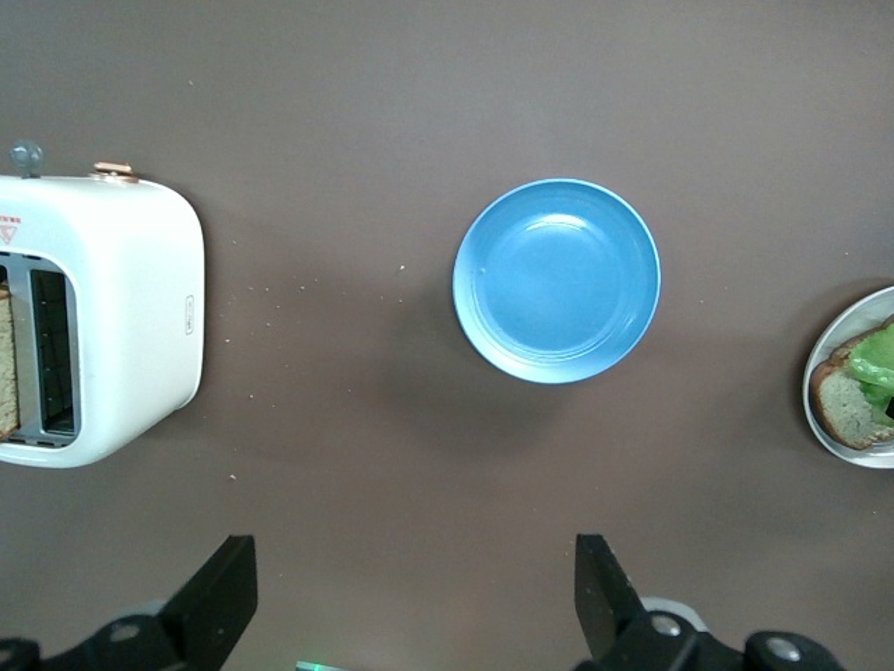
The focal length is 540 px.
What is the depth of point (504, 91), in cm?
50.0
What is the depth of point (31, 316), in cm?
39.6
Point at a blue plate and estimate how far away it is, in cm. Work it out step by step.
Location: (556, 271)
Opposite edges: (453, 280), (660, 280)
Apparent span = 660 − 453 = 207 px
Physical span ≈ 19.7 cm
Depth = focal length × physical span ÷ apparent span = 540 × 19.7 ÷ 207 = 51.4 cm
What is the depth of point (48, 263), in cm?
38.5
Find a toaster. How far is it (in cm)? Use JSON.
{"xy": [101, 248], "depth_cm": 38.6}
